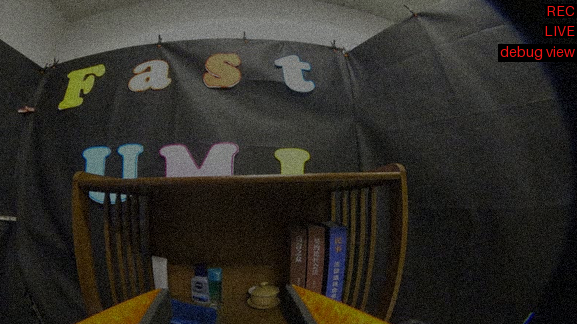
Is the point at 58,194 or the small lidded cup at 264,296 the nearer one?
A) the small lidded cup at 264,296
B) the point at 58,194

A

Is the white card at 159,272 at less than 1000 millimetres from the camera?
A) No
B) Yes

B

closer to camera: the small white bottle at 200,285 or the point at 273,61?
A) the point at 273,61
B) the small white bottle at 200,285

B

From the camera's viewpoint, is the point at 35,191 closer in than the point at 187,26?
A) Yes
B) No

A

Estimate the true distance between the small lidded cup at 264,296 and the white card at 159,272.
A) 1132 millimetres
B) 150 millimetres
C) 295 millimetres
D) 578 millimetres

C

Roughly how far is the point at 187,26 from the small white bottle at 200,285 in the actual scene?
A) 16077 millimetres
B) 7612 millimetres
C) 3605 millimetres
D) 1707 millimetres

D

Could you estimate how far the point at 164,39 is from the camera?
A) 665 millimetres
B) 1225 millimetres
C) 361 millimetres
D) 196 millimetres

B

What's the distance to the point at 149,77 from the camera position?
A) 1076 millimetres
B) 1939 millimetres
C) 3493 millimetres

A

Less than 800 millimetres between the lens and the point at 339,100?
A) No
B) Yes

A

